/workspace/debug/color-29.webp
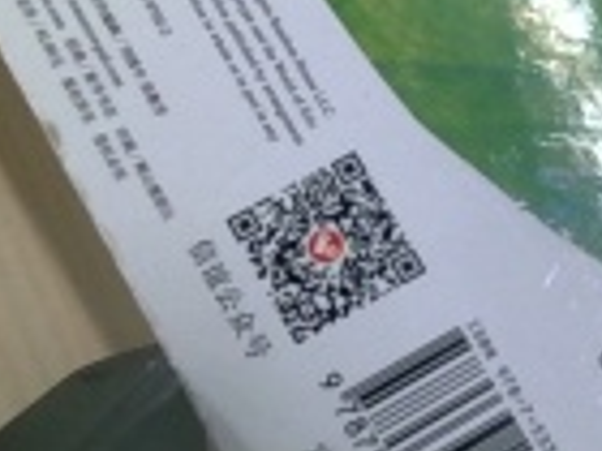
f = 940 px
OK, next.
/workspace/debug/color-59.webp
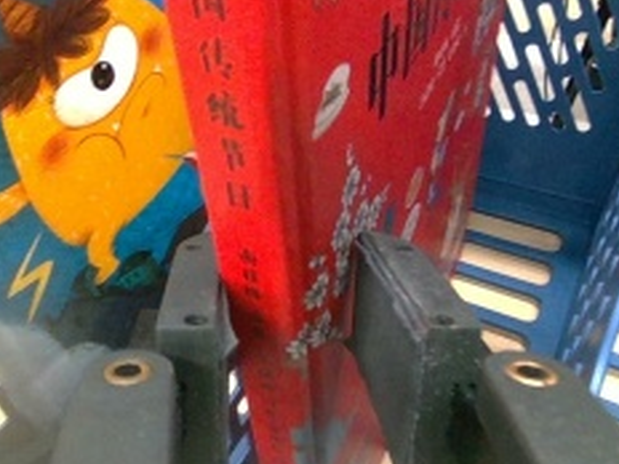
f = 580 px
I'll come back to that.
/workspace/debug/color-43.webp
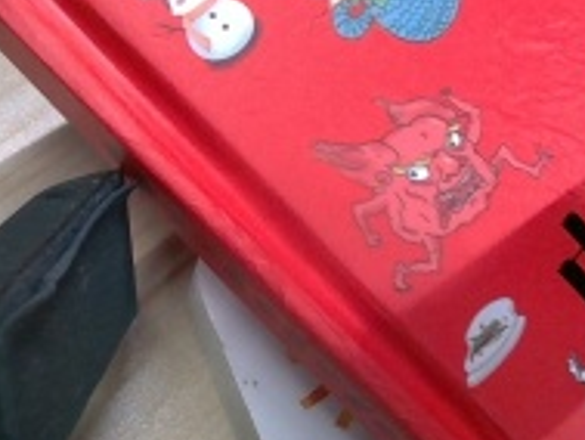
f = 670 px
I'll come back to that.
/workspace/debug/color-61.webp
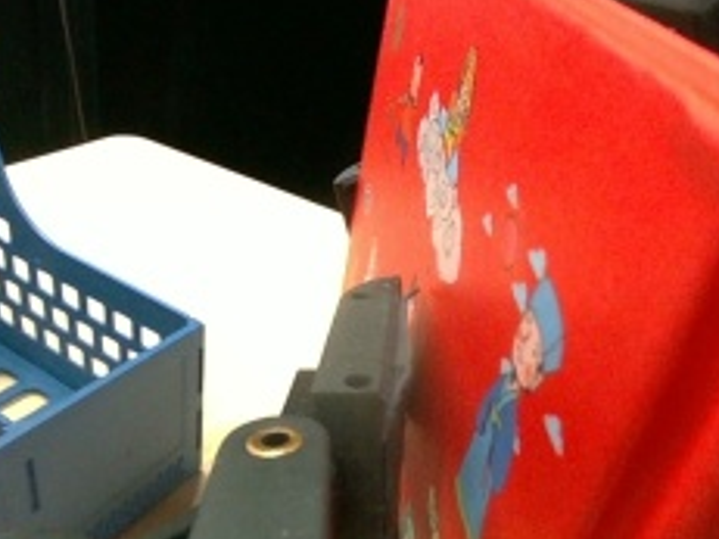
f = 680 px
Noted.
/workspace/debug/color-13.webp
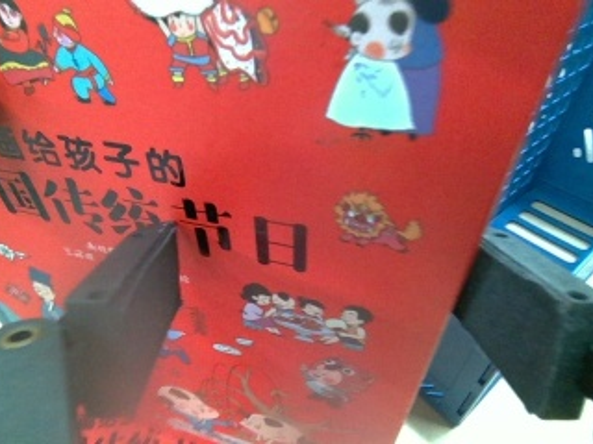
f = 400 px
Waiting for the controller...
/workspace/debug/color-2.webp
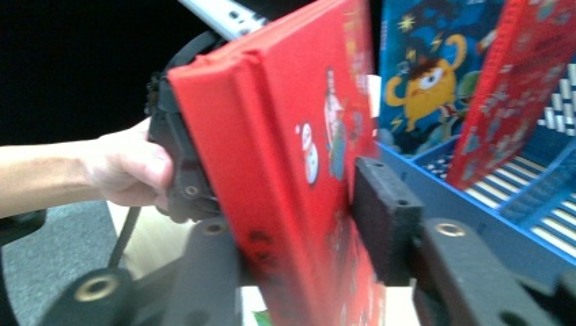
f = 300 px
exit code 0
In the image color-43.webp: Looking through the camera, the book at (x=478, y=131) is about 9.0 cm away.
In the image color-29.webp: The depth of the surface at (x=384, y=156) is 9.9 cm.
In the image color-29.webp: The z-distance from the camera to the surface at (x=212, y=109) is 10.4 cm.
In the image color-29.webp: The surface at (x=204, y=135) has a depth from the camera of 10.3 cm.
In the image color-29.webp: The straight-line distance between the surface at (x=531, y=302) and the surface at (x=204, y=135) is 3.8 cm.
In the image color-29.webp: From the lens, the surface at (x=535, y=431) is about 8.8 cm away.
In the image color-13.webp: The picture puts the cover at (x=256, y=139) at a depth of 7.1 cm.
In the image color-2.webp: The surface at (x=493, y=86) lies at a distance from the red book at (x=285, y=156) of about 29.4 cm.
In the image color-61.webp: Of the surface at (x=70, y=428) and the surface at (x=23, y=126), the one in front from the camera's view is the surface at (x=70, y=428).
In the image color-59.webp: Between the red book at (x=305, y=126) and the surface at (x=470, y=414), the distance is 4.2 cm.
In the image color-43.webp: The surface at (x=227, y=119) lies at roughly 8.4 cm from the camera.
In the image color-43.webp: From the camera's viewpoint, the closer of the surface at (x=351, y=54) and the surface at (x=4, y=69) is the surface at (x=351, y=54).
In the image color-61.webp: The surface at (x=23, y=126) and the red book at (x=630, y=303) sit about 171.2 cm from each other.
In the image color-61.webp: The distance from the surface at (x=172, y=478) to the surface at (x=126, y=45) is 146.2 cm.
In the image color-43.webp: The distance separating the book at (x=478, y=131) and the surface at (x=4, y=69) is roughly 9.1 cm.
